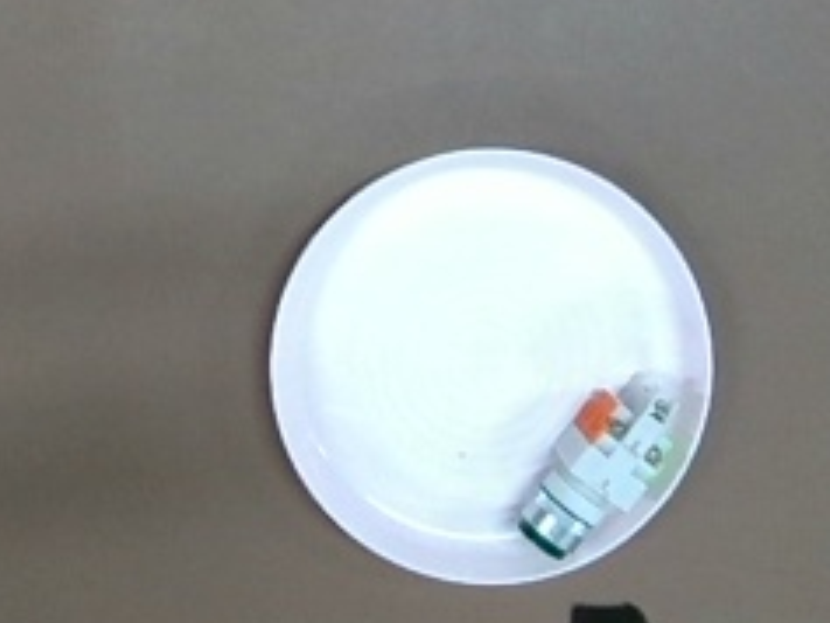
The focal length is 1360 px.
width of the plate in scene (cm): 18.5
